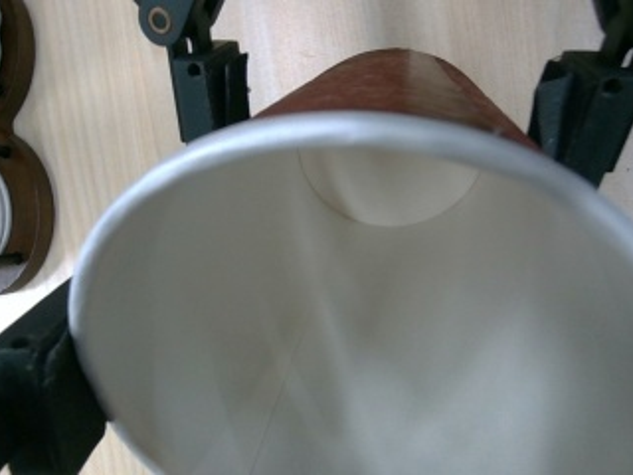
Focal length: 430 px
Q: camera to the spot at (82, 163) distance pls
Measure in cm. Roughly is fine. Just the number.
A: 25
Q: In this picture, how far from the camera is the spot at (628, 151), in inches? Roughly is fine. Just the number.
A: 7
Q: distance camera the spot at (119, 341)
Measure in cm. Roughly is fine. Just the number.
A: 7
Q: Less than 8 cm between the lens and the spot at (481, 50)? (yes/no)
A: no
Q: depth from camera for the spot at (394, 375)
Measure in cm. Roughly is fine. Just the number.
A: 11
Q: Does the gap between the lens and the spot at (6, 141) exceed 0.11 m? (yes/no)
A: yes
